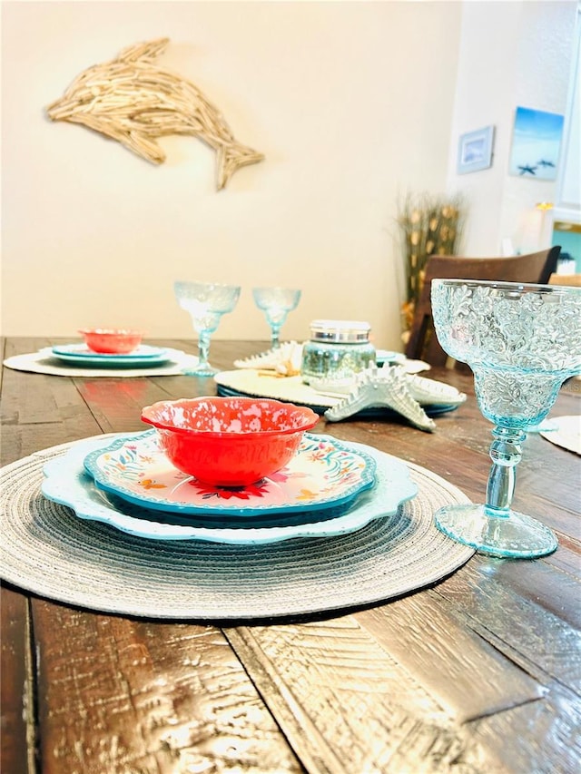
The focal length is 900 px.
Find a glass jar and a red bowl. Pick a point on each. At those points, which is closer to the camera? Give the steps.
Glass jar: pixel (337, 349), depth ≈ 127.0 cm
Red bowl: pixel (229, 436), depth ≈ 77.4 cm
Depths: 77.4 < 127.0
Closer to the camera: red bowl
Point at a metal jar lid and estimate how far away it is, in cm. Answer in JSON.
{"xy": [339, 330], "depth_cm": 126.1}
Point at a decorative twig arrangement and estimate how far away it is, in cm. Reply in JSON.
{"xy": [148, 109], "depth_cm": 284.4}
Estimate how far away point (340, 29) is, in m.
3.203
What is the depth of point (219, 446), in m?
0.780
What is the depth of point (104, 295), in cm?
295.1
